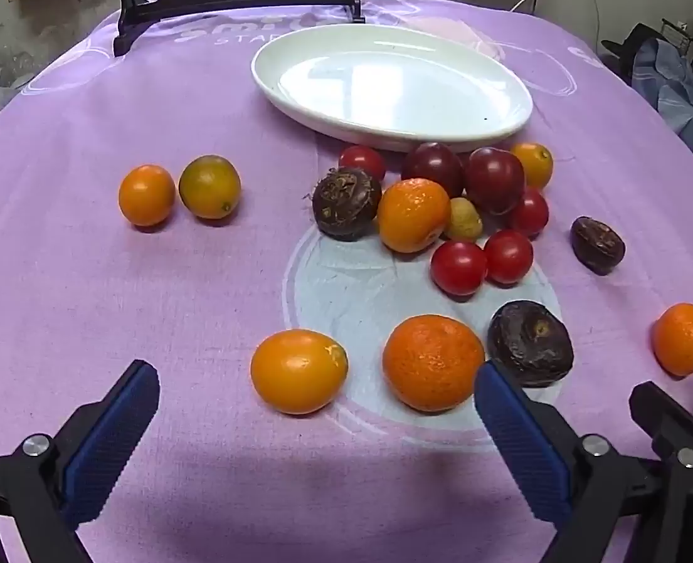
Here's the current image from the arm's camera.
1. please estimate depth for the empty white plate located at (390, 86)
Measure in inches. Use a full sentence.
From where the picture was taken, the empty white plate located at (390, 86) is about 13.1 inches away.
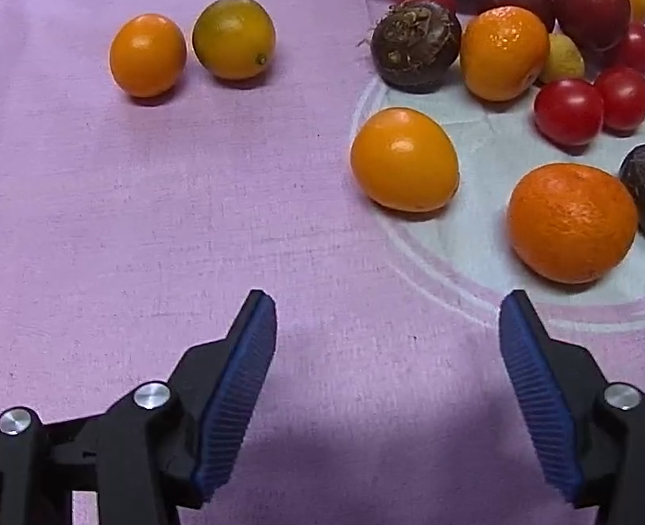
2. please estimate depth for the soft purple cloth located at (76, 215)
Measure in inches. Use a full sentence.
From where the picture was taken, the soft purple cloth located at (76, 215) is about 7.1 inches away.
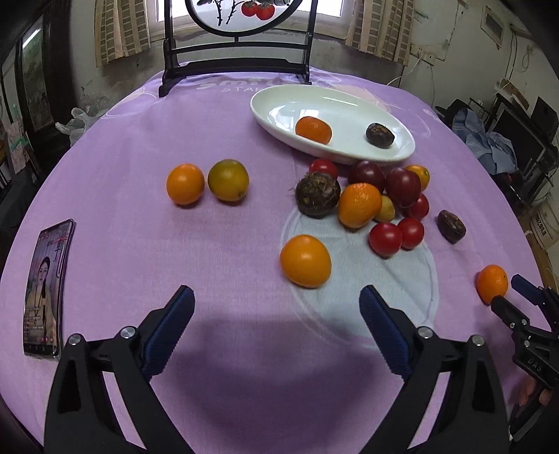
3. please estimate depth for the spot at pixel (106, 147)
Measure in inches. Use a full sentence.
From where the picture was taken, the spot at pixel (106, 147) is about 9.6 inches away.
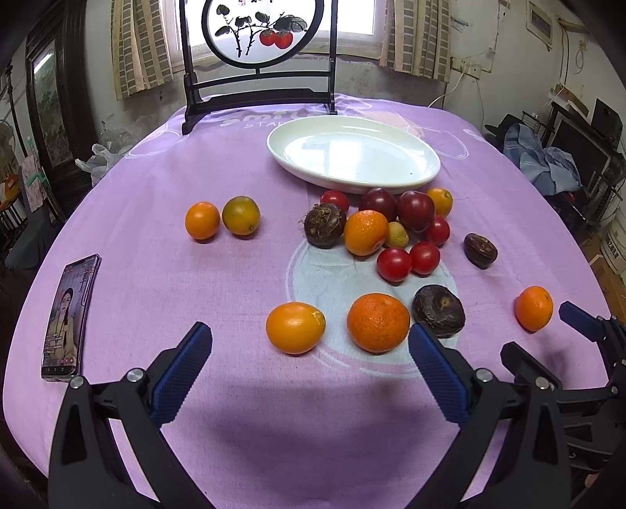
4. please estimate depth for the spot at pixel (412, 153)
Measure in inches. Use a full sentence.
From where the picture was taken, the spot at pixel (412, 153) is about 13.7 inches away.
